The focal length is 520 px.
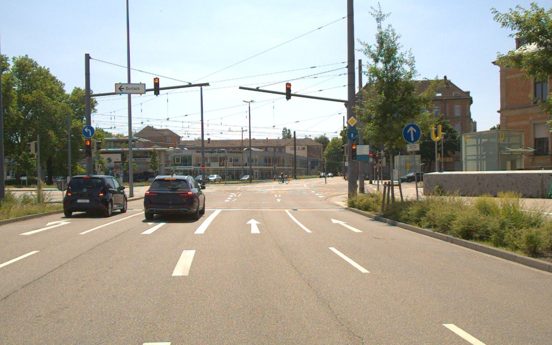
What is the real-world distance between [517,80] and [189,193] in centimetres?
1099

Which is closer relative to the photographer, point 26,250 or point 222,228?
point 26,250

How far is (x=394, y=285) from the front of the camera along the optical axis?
745cm

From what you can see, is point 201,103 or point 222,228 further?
point 201,103

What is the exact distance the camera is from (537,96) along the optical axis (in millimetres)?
9258

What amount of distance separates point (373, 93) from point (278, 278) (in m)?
14.3

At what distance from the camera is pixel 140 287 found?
724 centimetres

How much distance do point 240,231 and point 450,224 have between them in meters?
5.63

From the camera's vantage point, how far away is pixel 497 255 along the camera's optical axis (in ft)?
33.9

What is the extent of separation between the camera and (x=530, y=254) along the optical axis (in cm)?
971

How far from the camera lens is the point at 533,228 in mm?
9824

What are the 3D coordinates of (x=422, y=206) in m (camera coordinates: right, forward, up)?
(4.43, 15.85, -1.00)

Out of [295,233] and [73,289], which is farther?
[295,233]

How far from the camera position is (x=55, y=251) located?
1027 centimetres

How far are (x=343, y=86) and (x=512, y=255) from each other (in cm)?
2017

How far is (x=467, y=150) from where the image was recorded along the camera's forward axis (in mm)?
40687

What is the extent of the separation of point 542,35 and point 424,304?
5530mm

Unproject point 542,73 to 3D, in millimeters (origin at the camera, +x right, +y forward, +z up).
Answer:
(4942, 9738, 1752)

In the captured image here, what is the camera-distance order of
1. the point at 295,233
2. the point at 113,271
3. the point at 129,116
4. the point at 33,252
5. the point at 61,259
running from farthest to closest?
the point at 129,116
the point at 295,233
the point at 33,252
the point at 61,259
the point at 113,271

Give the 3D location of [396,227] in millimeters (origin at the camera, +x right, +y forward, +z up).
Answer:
(3680, 16024, -1595)

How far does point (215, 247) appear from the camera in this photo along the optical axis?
11.2m

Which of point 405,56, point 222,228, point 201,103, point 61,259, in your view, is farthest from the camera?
point 201,103

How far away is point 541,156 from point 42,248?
43894 millimetres
